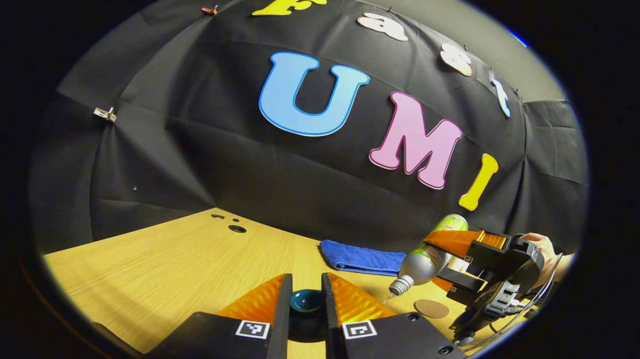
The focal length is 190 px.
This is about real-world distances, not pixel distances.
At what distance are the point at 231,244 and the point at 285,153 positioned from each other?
378mm

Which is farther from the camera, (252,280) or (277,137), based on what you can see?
(277,137)

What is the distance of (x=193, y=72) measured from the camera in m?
0.487

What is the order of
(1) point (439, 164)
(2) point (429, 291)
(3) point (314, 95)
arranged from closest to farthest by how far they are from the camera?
1. (2) point (429, 291)
2. (3) point (314, 95)
3. (1) point (439, 164)

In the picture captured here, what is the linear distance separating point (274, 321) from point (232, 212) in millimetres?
684

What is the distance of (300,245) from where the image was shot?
567 millimetres

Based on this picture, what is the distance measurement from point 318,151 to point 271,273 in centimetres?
45.8

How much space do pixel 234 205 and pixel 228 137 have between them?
290 mm

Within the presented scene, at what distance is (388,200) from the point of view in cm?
68.0

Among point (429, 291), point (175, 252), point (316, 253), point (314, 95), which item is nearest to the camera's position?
point (175, 252)

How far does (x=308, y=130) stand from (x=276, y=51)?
39.4 centimetres

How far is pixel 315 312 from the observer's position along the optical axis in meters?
0.091

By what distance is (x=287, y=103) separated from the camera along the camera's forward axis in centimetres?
59.3

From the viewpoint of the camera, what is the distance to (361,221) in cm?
68.4

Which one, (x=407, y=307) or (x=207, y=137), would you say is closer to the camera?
(x=407, y=307)

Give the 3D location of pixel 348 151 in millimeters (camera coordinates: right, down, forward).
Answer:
(99, -111, 644)

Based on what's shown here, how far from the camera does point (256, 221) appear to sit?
67.3 centimetres

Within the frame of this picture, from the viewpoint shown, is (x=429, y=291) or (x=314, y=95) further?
(x=314, y=95)

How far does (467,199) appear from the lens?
70.6 cm

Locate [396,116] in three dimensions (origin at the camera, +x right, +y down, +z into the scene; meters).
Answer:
(0.285, -0.269, 0.634)

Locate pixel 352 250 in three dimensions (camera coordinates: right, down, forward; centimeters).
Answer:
(10.9, 26.1, 57.4)

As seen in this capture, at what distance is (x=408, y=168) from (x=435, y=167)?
0.452 ft

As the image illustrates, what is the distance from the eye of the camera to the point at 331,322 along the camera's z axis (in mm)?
65
